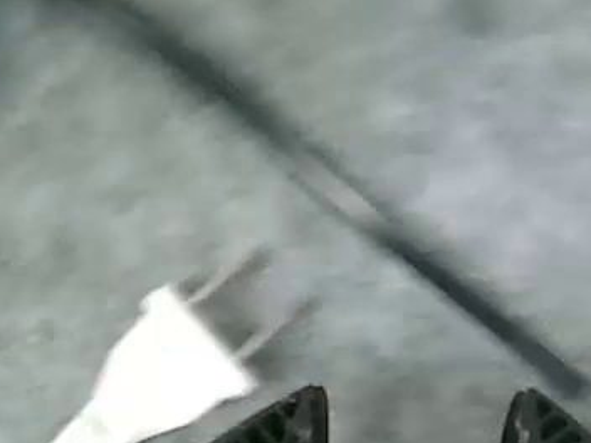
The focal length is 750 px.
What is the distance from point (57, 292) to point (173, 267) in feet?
0.07

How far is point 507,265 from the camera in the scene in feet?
0.46

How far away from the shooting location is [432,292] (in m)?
0.14

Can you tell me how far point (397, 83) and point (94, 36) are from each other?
53 mm

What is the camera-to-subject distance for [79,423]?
13.9cm

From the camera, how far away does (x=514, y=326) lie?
0.450 ft

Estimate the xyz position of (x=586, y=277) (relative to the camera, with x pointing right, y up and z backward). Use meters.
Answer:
(0.056, -0.010, -0.139)

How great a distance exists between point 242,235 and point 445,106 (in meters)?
0.04

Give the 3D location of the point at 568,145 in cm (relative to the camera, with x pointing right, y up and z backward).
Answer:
(5.1, 1.5, -14.0)

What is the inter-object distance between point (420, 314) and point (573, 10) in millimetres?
64

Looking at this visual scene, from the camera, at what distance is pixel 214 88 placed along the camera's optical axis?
0.458ft

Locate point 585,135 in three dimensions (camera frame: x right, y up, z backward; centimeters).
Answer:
(5.5, 1.7, -14.0)

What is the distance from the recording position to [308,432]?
0.11 m

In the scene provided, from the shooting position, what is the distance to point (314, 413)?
118mm

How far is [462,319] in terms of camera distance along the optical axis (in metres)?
0.14

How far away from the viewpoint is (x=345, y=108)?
0.14 metres

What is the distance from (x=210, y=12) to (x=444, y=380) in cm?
7.9
